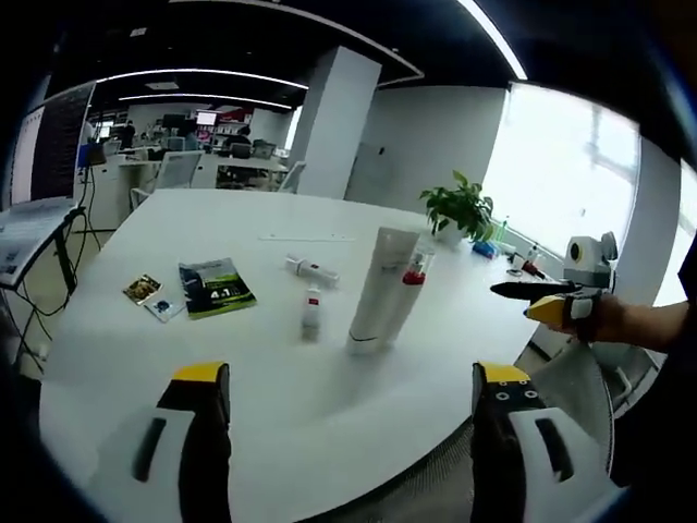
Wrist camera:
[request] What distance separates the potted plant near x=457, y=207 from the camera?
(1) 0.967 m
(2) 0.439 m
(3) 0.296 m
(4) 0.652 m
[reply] 1
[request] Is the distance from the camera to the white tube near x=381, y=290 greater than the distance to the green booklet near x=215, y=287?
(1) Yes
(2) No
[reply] 2
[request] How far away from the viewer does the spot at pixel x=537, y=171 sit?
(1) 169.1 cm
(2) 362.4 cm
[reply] 1
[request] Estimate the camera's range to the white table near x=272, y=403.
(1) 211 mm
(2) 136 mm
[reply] 1
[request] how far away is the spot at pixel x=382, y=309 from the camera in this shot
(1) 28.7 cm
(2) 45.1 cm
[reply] 1
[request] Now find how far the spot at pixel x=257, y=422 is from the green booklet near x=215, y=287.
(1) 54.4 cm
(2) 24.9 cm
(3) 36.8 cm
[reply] 2
